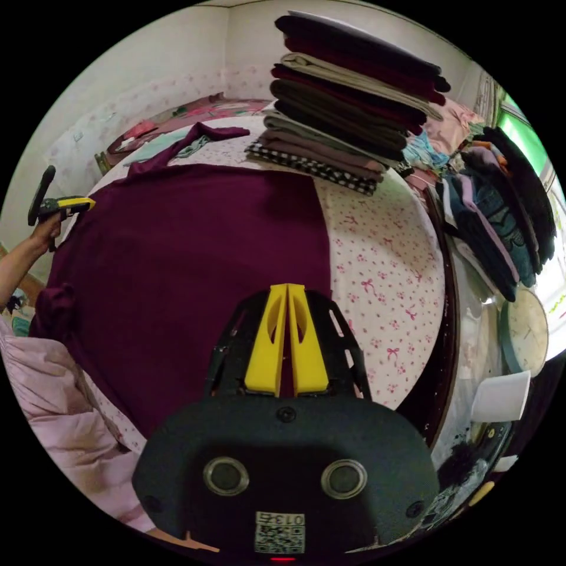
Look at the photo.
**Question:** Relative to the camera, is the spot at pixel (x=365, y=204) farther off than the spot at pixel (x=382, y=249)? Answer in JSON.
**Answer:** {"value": true}

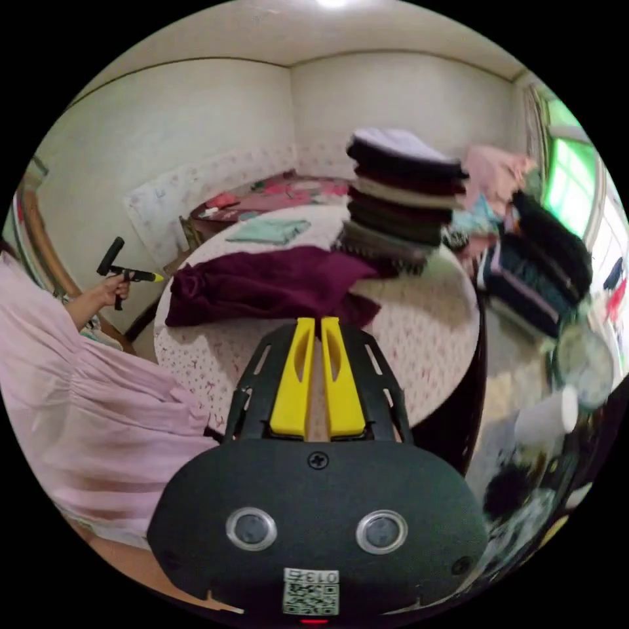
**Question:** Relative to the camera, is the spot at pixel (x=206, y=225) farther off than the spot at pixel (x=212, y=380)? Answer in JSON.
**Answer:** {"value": true}

